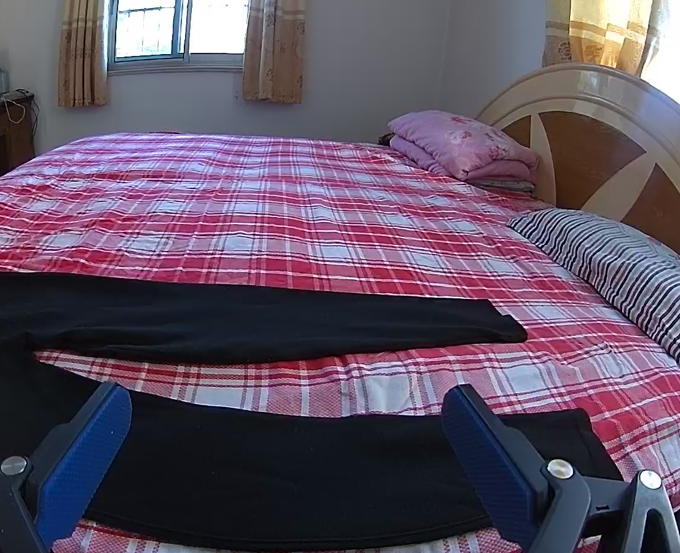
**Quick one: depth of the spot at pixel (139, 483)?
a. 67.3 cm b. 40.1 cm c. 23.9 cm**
c.

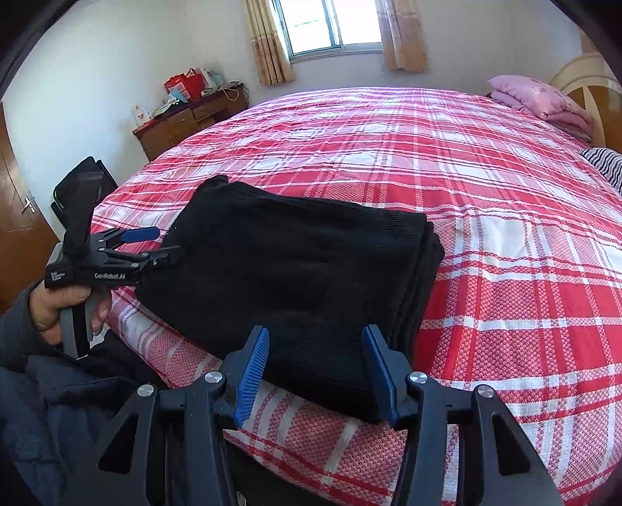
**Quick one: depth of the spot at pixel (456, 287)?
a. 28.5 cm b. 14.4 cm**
b.

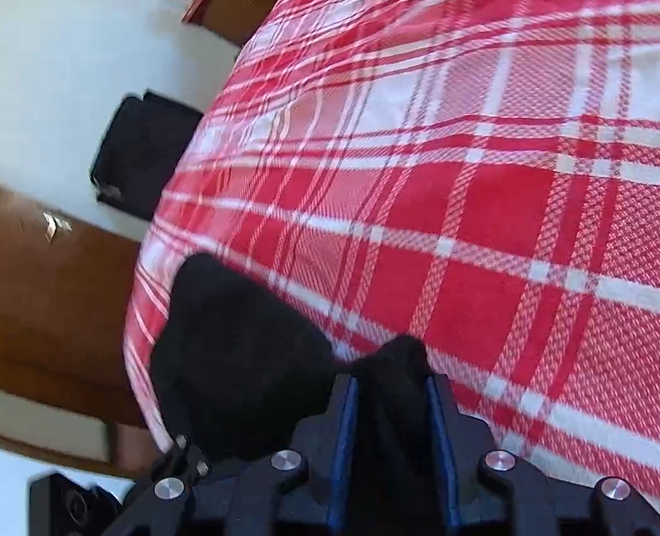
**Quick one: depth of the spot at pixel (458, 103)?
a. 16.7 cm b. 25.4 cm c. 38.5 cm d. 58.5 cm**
a.

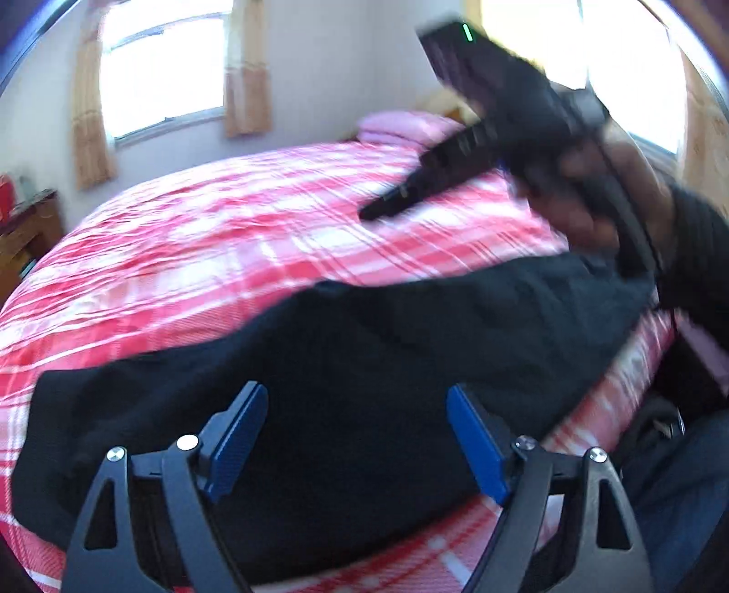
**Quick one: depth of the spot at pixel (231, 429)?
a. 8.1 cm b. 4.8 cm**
a.

